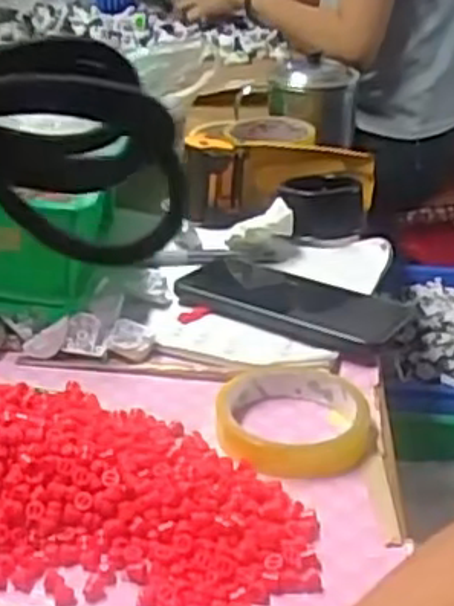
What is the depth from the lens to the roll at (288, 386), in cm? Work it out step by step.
Edge pixels: (215, 424), (374, 424)
True span across the view ≈ 9.4 cm
Span in pixels = 374 - 215 = 159 px
Focal length ≈ 900 px
Distance = focal length · true span / span in pixels = 900 · 9.4 / 159 = 53.2 cm
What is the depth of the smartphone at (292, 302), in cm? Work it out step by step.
Edge pixels: (177, 280), (400, 335)
True span across the view ≈ 17.0 cm
Span in pixels = √((400 - 177)² + (335 - 280)²) = 230 px
Distance = focal length · true span / span in pixels = 900 · 17.0 / 230 = 66.5 cm
